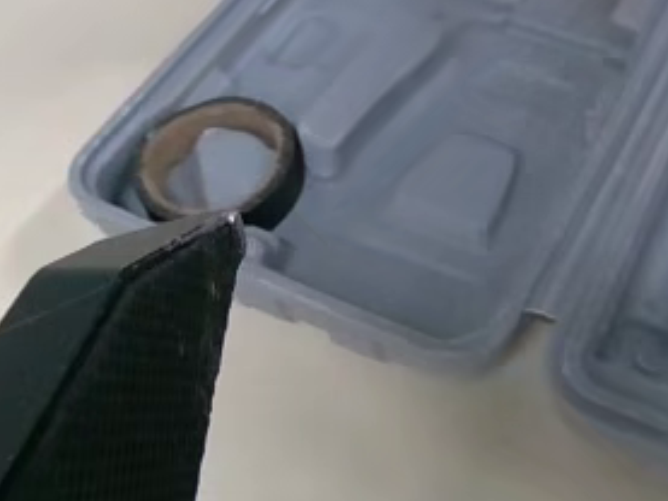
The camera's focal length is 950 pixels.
So how far is the surface at (15, 381) from the surface at (165, 140) (cm)? 19.3 centimetres
what depth is the surface at (15, 381) at
Give it in cm. 6.9 centimetres
Camera distance of the surface at (633, 244) (cm)? 21.2 centimetres
Estimate the camera's range to the surface at (553, 379). Give it in cm. 19.5 centimetres
Estimate depth: the surface at (92, 230). Give it in cm. 25.5 centimetres
Distance of the surface at (338, 22) from the lens (cm)? 27.6 centimetres
How far apart are the surface at (633, 244) and the surface at (92, 230) in real space, point to point (cm)? 13.6 centimetres
